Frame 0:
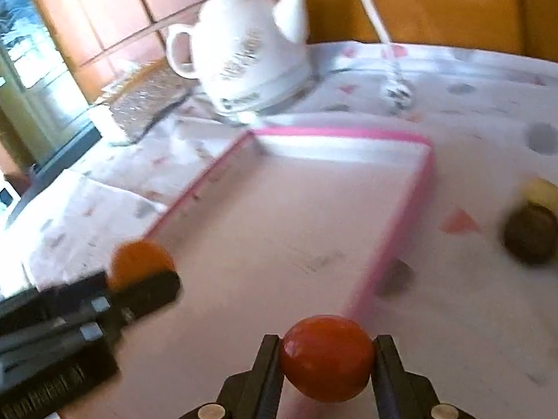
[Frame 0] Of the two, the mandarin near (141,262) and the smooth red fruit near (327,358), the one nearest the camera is the smooth red fruit.
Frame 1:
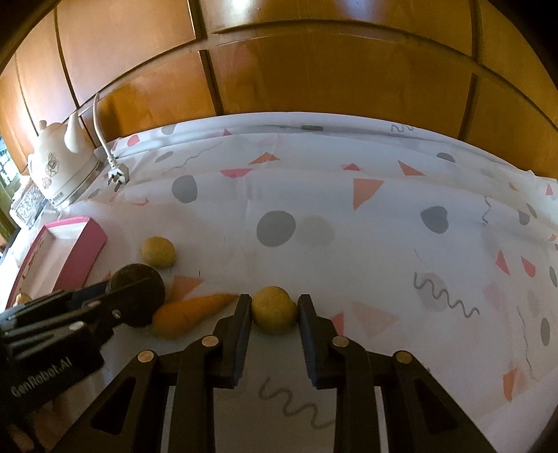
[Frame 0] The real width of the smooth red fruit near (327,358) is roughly 2.9 cm.
